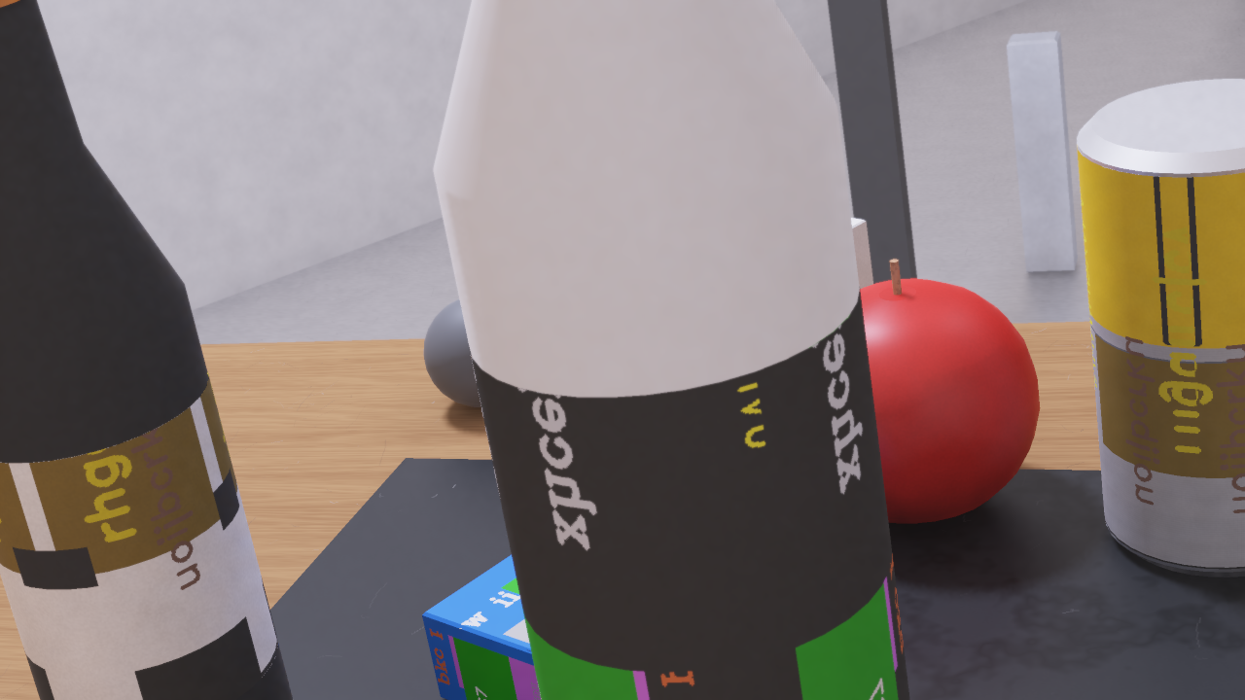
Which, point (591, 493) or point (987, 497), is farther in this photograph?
point (987, 497)

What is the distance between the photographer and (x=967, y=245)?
3.111m

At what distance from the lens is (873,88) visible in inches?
91.61

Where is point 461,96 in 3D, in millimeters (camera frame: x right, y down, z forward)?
(-29, -45, 371)

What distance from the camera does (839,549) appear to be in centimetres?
39.0

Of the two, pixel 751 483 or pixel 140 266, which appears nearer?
pixel 751 483

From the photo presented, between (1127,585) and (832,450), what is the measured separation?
211mm

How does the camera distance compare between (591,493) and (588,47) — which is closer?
(588,47)

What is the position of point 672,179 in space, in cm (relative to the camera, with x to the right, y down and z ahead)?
(0.9, -2.9, 35.2)

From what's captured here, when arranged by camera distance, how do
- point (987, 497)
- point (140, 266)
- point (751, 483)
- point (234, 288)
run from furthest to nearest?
point (234, 288)
point (987, 497)
point (140, 266)
point (751, 483)

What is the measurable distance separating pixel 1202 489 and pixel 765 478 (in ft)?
0.702

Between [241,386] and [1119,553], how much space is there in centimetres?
35.9

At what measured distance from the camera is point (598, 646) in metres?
0.393

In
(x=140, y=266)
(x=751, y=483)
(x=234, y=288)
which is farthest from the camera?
(x=234, y=288)

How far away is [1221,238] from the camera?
51.7 centimetres

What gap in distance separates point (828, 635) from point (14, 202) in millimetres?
204

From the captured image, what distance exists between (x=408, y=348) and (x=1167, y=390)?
0.346m

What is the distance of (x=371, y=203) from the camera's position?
3.526m

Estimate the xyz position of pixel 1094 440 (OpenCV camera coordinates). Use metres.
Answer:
(0.147, 0.028, 0.645)

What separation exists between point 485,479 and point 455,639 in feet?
0.461

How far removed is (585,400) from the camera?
1.211 feet

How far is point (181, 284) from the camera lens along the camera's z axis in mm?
489

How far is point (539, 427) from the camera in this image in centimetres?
37.8
